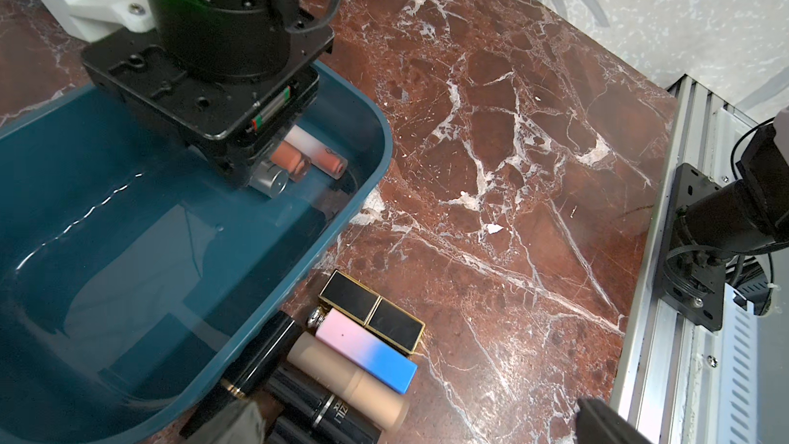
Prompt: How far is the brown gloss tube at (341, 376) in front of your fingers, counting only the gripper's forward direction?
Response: 8.6 cm

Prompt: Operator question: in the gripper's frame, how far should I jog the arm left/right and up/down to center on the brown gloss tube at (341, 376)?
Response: Left: 4.7 cm / down: 8.5 cm

